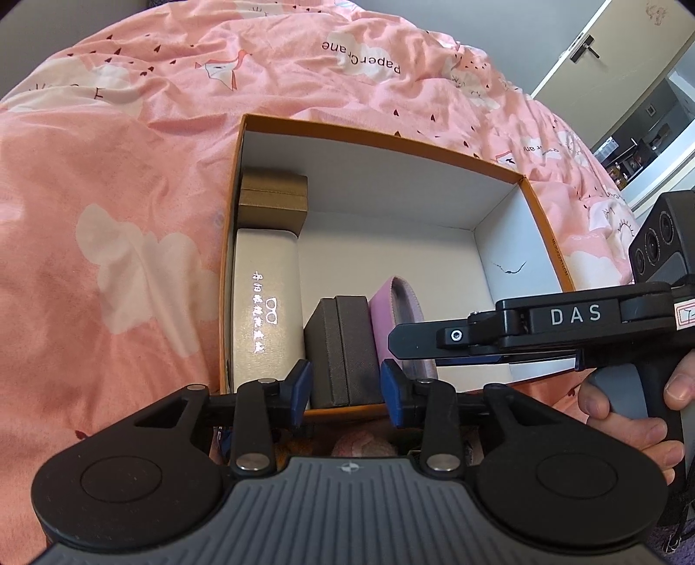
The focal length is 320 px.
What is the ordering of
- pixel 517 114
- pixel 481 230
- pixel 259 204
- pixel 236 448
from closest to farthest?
pixel 236 448 < pixel 259 204 < pixel 481 230 < pixel 517 114

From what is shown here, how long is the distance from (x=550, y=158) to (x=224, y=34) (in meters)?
0.799

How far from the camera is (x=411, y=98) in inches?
21.03

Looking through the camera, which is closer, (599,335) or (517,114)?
(599,335)

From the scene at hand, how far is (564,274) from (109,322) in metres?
0.396

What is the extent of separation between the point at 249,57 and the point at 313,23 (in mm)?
193

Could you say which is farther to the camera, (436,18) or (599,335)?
(436,18)

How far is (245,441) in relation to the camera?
2.63 inches

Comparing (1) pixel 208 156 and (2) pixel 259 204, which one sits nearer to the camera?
(2) pixel 259 204

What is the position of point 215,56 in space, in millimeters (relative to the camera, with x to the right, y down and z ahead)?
(-221, -388, 401)

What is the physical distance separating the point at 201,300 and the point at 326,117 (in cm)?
27.8

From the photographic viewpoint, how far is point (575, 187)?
25.43 inches

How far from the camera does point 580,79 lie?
1405mm

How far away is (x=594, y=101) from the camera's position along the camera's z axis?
151.8cm

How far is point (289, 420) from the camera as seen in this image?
95 mm

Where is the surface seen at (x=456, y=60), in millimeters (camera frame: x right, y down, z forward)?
(291, -622, 683)

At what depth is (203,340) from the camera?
0.228m

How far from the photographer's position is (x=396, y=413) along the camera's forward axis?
0.101 meters

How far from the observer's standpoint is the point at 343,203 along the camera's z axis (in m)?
0.334

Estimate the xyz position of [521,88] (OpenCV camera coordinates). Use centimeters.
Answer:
(117.4, -137.3, 165.5)

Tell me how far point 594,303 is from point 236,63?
551mm

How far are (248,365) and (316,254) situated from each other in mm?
137

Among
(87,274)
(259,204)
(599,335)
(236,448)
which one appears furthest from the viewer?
(259,204)
